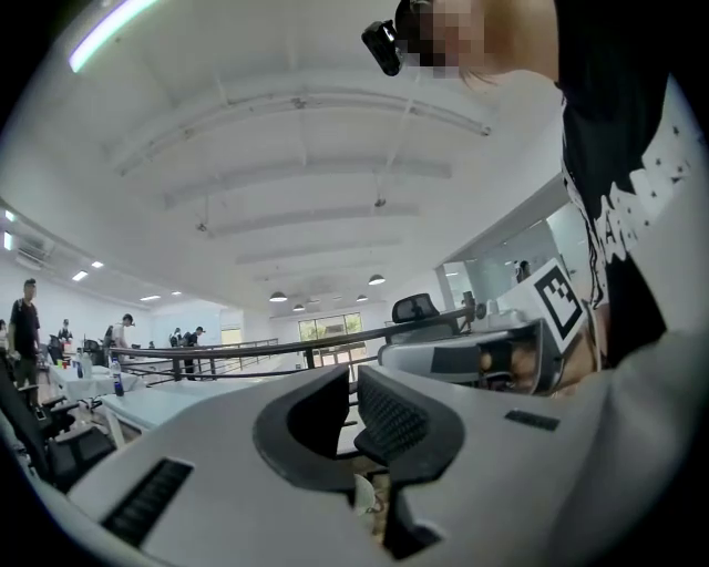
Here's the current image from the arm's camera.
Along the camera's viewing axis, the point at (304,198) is 3.26 m out.
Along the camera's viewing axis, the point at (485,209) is 2.37 m out.
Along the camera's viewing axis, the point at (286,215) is 3.67 m out.
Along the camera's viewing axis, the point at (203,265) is 3.43 m out.
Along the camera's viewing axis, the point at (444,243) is 3.70 m out.
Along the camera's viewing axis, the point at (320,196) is 3.31 m out.
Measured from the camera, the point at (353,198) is 3.57 m away.
